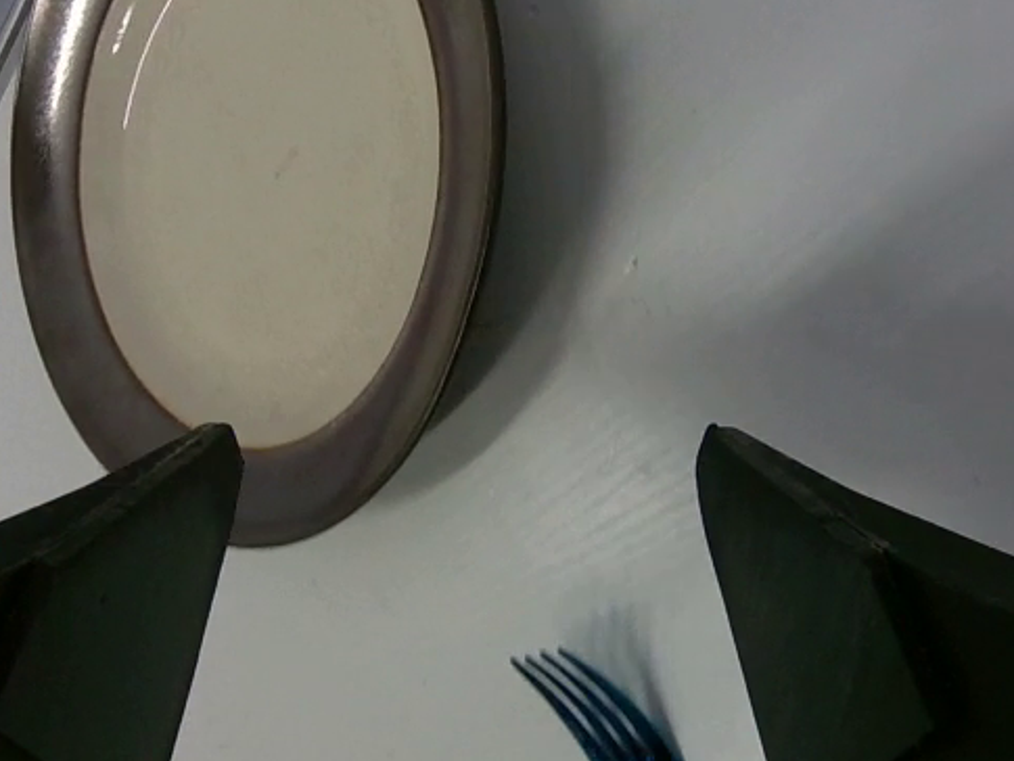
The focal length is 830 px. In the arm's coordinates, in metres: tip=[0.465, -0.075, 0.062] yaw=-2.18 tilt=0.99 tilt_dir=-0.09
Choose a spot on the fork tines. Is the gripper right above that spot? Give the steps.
Fork tines: pixel (619, 739)
Going straight down, the gripper lands at: (614, 405)
Offset right in the image ≈ 0.001 m
Offset up in the image ≈ -0.081 m
Image right, in the arm's axes = (cos(yaw), sin(yaw)) = (cos(-2.18), sin(-2.18)) = (-0.572, -0.820)
Image up, in the arm's axes = (-sin(yaw), cos(yaw)) = (0.820, -0.572)
Move = offset right × image right + offset up × image up = 0.001 × (-0.572, -0.820) + (-0.081) × (0.820, -0.572) = (-0.067, 0.046) m
Goal = tip + move = (0.465, -0.075) + (-0.067, 0.046) = (0.398, -0.029) m
Length of the move = √((-0.067)² + 0.046²) = 0.081 m
Lined up (within 0.02 m)? 0.081 ≥ 0.02, so no
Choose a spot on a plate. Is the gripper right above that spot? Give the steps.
Plate: pixel (251, 164)
Going straight down, the gripper lands at: (614, 405)
Offset right in the image ≈ -0.131 m
Offset up in the image ≈ 0.069 m
Image right, in the arm's axes = (cos(yaw), sin(yaw)) = (cos(-2.18), sin(-2.18)) = (-0.572, -0.820)
Image up, in the arm's axes = (-sin(yaw), cos(yaw)) = (0.820, -0.572)
Move = offset right × image right + offset up × image up = -0.131 × (-0.572, -0.820) + 0.069 × (0.820, -0.572) = (0.132, 0.068) m
Goal = tip + move = (0.465, -0.075) + (0.132, 0.068) = (0.597, -0.007) m
Length of the move = √(0.132² + 0.068²) = 0.148 m
Lined up (within 0.02 m)? 0.148 ≥ 0.02, so no
